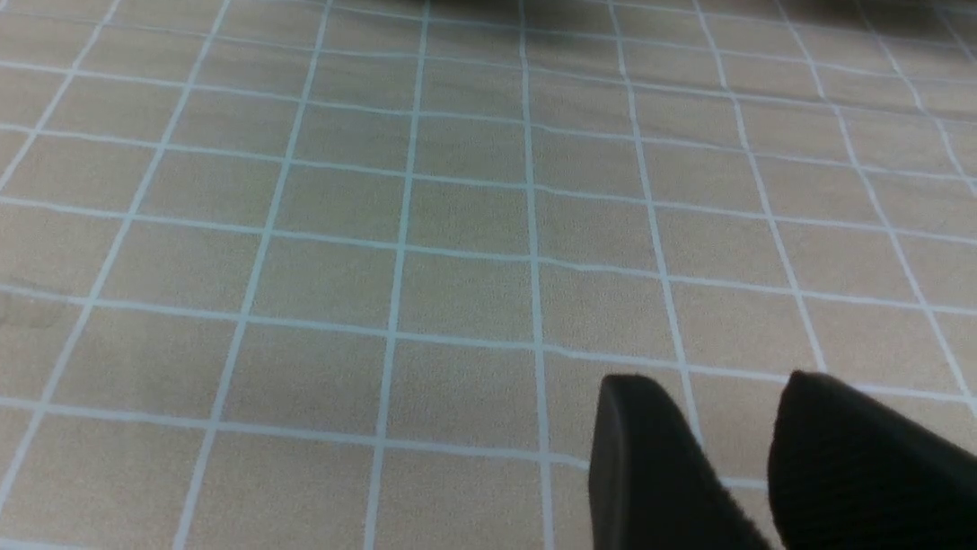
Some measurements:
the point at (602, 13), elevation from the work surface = 0.0 cm
